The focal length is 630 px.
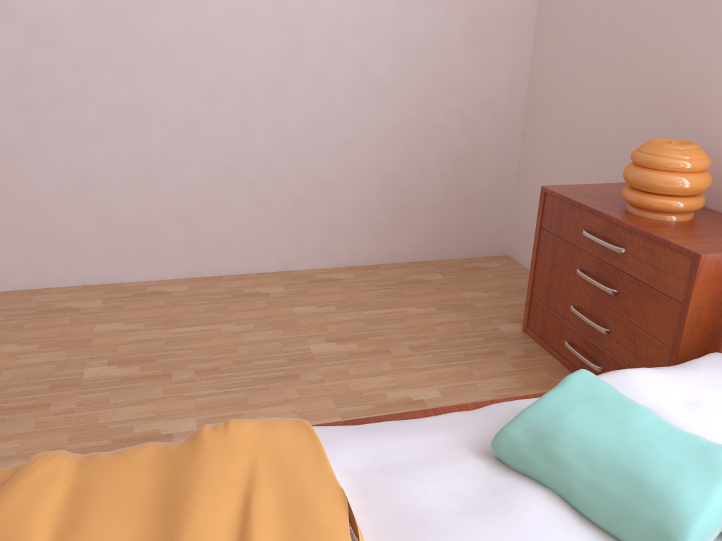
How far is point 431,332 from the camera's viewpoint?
8.48 ft

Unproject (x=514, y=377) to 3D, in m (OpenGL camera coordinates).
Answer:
(0.56, -0.39, -2.26)

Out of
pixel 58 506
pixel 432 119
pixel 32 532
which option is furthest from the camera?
pixel 432 119

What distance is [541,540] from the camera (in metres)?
1.11

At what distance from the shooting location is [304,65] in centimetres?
287

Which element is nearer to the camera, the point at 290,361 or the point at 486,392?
the point at 486,392

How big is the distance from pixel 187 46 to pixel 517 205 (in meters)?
1.85

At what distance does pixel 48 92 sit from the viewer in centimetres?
262

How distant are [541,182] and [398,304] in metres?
1.00

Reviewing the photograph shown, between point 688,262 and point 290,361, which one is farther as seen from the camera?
point 290,361

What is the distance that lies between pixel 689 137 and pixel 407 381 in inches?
52.1

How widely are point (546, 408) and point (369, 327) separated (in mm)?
1350

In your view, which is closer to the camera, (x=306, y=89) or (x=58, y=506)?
(x=58, y=506)

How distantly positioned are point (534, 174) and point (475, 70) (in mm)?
605

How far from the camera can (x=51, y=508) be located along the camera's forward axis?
3.75 feet

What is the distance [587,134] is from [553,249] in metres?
0.71

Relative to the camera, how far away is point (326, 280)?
3093 millimetres

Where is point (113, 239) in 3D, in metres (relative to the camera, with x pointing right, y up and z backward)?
(-1.15, 0.14, -2.91)

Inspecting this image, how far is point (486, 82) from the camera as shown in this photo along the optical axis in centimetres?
314

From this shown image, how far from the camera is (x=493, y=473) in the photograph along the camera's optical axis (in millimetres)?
1276

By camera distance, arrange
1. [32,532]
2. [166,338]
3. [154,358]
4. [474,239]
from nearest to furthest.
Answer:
[32,532], [154,358], [166,338], [474,239]

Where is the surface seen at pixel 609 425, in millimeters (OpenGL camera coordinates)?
(498, -311, -1252)

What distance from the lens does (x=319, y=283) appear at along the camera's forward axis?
3.05 meters
